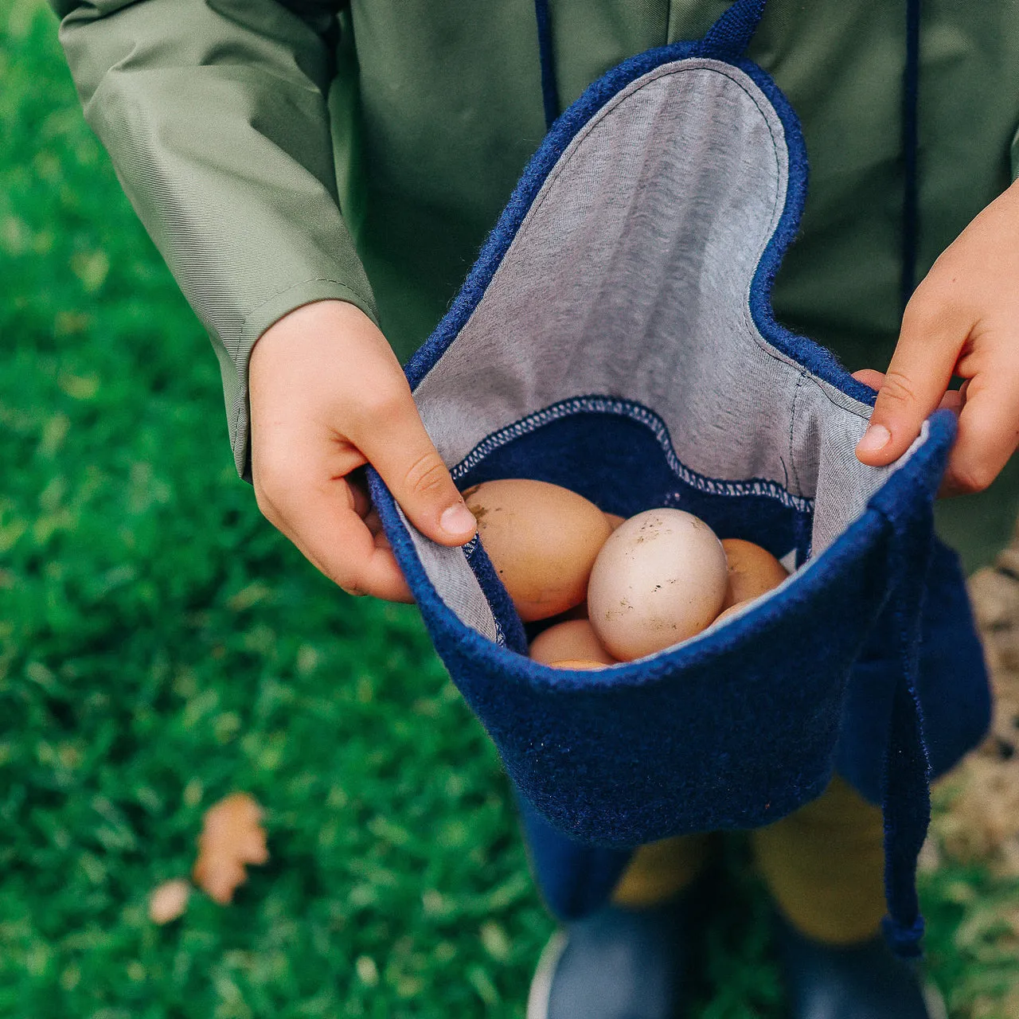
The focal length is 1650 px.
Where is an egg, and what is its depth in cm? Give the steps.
Location: (656, 582)
Endpoints: (605, 647), (703, 521)
Apparent size = sqrt((703 - 605)^2 + (647 - 521)^2) = 160 px
Physical size ≈ 5.2 cm
Distance = focal length * physical size / apparent size = 1650 * 5.2 / 160 = 53.6 cm
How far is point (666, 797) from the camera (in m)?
0.486
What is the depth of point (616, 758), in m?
0.467
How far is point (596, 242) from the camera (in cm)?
55.2
